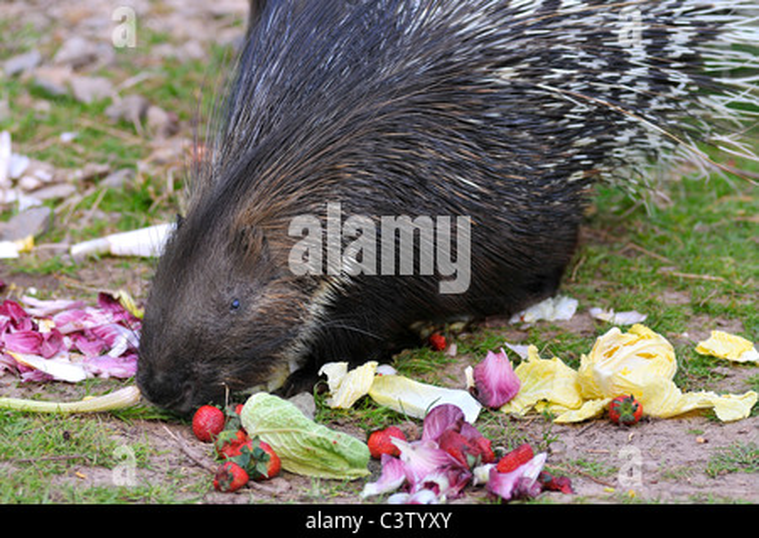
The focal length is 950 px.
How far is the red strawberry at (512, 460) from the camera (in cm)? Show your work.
Opposite edges: (496, 470), (532, 448)
True span ~ 11.1 cm
Span in the image = sqrt((532 - 496)**2 + (470 - 448)**2) = 42 px
Depth = focal length * true span / span in the image = 950 * 11.1 / 42 = 251.1 cm
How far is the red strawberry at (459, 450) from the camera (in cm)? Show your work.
Opposite edges: (442, 433), (479, 461)
True span ~ 12.4 cm
Span in the image = sqrt((479 - 442)**2 + (461 - 433)**2) = 46 px
Depth = focal length * true span / span in the image = 950 * 12.4 / 46 = 256.1 cm
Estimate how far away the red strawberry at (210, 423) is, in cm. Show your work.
Opposite edges: (208, 404), (208, 442)
True span ~ 10.9 cm
Span in the image = 442 - 404 = 38 px
Depth = focal length * true span / span in the image = 950 * 10.9 / 38 = 272.5 cm
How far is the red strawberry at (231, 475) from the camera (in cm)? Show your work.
Opposite edges: (213, 480), (249, 479)
True span ~ 9.4 cm
Span in the image = sqrt((249 - 213)**2 + (480 - 479)**2) = 36 px
Depth = focal length * true span / span in the image = 950 * 9.4 / 36 = 248.1 cm
